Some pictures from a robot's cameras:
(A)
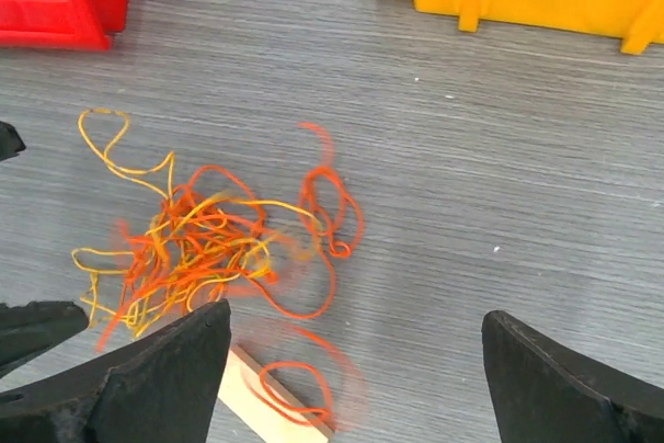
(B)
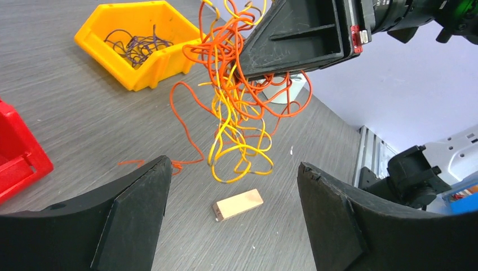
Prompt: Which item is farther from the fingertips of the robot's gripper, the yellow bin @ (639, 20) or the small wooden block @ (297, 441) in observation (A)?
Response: The yellow bin

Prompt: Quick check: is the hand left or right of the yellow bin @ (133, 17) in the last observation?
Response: Right

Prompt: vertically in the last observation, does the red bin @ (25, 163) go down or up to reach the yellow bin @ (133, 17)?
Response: Up

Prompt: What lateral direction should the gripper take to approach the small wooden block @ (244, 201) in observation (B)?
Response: Right

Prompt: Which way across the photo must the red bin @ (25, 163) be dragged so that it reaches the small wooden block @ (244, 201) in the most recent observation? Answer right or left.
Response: Right

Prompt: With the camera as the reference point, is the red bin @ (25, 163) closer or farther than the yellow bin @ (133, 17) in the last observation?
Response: Closer

